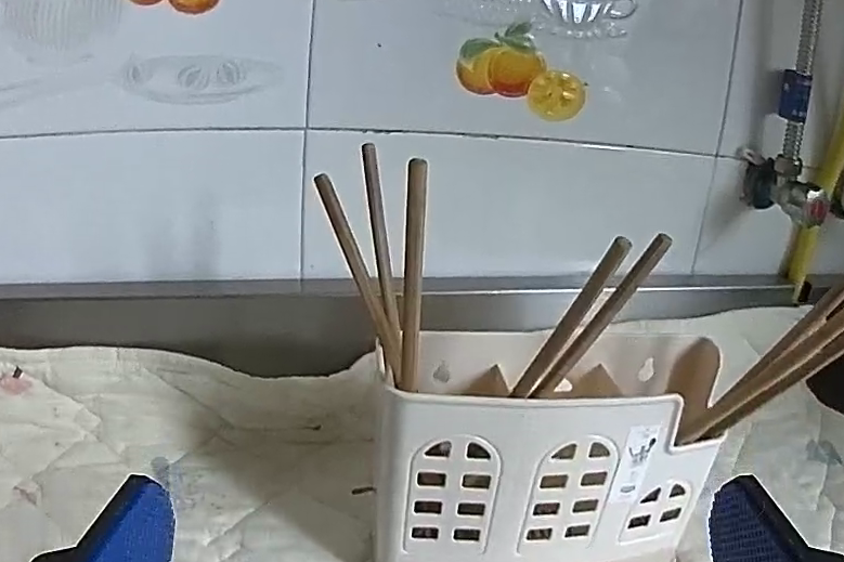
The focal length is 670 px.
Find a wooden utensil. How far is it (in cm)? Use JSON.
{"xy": [637, 274], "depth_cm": 27.5}
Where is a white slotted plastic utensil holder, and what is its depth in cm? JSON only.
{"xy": [498, 499], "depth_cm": 32.7}
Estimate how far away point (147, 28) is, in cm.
37.4
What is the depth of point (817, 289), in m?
0.576
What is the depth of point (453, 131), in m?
0.458
